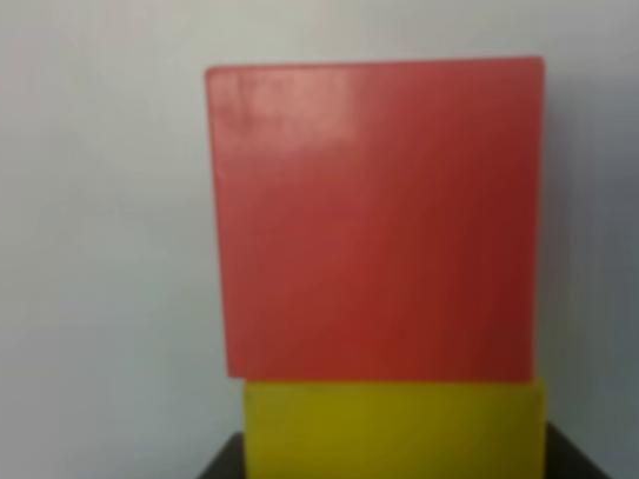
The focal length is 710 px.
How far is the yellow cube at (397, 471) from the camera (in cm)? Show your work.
True size ≈ 4.0 cm
Opposite edges: (246, 471), (543, 471)
Size in the image = 543 - 246 = 297 px
Depth = focal length * true size / size in the image = 710 * 4.0 / 297 = 9.6 cm
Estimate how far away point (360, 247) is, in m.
0.088
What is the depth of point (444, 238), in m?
0.087
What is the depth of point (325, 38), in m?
0.124
